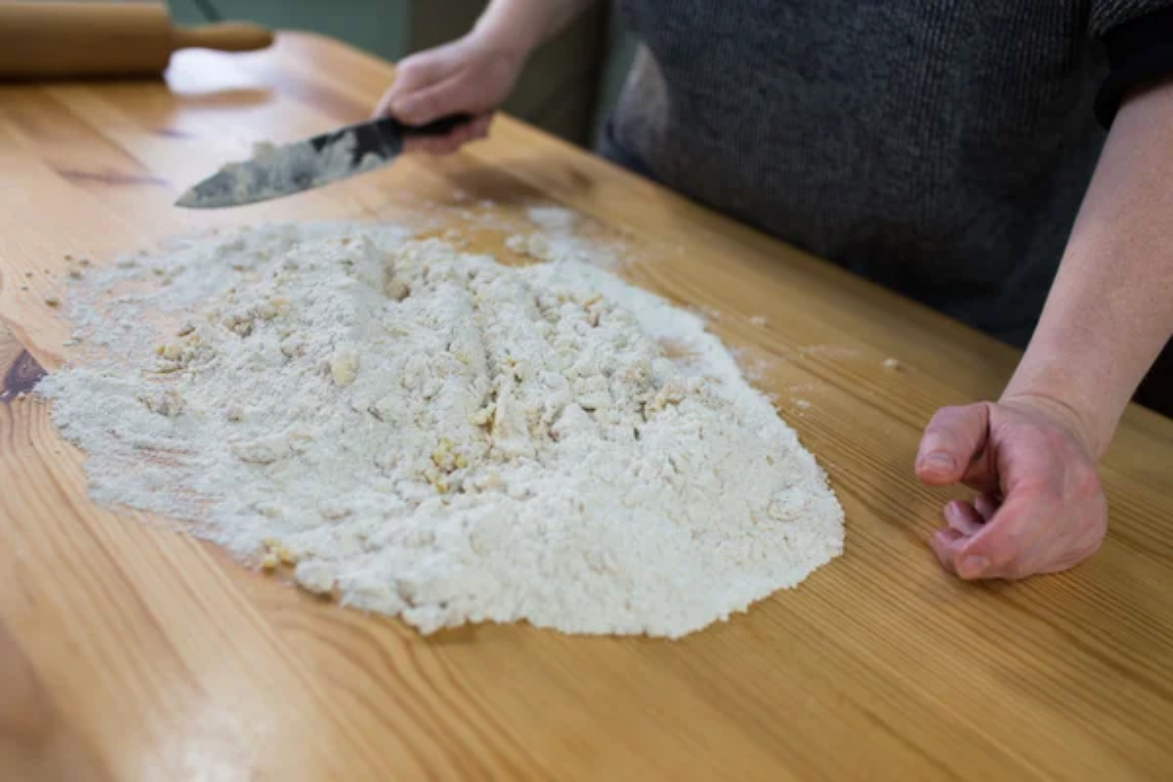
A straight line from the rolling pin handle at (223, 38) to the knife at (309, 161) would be 317 millimetres long.
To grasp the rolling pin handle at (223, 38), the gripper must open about 27 millimetres.
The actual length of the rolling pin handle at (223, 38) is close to 98 millimetres.
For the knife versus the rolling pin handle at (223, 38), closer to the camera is the knife.
